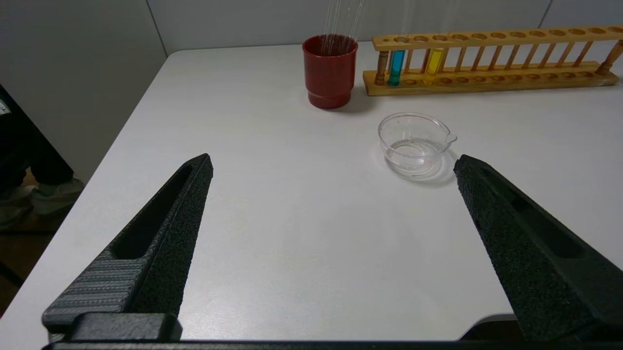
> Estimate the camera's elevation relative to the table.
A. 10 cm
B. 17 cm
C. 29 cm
C
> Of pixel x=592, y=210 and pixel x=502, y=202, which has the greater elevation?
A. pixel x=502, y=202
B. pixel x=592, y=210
A
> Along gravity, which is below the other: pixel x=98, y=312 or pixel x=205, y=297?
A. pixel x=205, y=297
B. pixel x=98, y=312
A
